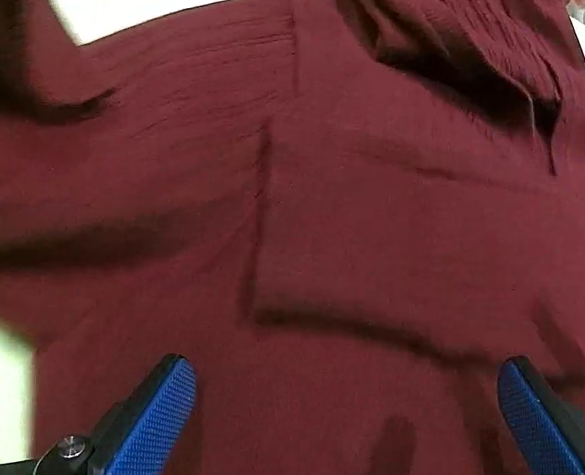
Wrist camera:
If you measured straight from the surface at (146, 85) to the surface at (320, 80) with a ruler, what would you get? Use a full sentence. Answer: Going straight from the surface at (146, 85) to the surface at (320, 80) covers 7.8 cm.
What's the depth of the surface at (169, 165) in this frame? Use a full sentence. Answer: The surface at (169, 165) is at a depth of 13.9 cm.
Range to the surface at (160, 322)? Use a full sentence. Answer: In camera coordinates, the surface at (160, 322) has a depth of 12.0 cm.
